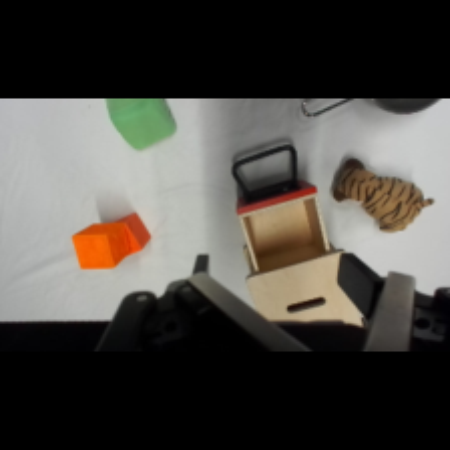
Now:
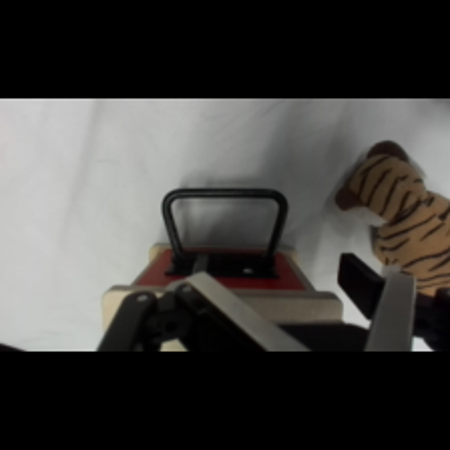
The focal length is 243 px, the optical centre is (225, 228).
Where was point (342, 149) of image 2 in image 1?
[329, 165]
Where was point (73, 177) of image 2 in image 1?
[194, 230]
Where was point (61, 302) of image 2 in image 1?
hidden
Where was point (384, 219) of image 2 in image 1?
[361, 201]
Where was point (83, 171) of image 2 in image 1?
[198, 225]
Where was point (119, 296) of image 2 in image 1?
[253, 278]
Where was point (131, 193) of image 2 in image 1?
[224, 227]
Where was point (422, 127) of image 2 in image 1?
[373, 136]
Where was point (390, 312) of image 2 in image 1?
on the gripper
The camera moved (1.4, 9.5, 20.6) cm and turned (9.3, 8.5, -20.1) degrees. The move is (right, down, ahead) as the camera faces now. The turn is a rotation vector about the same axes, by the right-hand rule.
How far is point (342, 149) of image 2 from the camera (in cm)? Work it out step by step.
Match in image 1: (329, 165)
Lens distortion: small
Without the rotation = (329, 165) rotated by (-9.3, -8.5, 20.1) degrees = (295, 238)
Shift in y = 238 - 149 = 89 px
Pixels from centre = 238 - 228 = 10 px
Depth = (focal length · move down - pixels from centre · move ahead) / shift = (243 · 9.5 - 10 · 20.6) / 89 = (2308.5 - 206) / 89 = 2102.5 / 89 = 23.6 cm
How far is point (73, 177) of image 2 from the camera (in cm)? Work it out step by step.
Match in image 1: (194, 230)
Lens distortion: small
Without the rotation = (194, 230) rotated by (-9.3, -8.5, 20.1) degrees = (151, 252)
Shift in x = 151 - 73 = 78 px
Pixels from centre = 151 - 225 = -74 px
Depth = (focal length · move right - pixels from centre · move ahead) / shift = (243 · 1.4 - (-74) · 20.6) / 78 = (340.2 - (-1524.4)) / 78 = 1864.6 / 78 = 23.9 cm
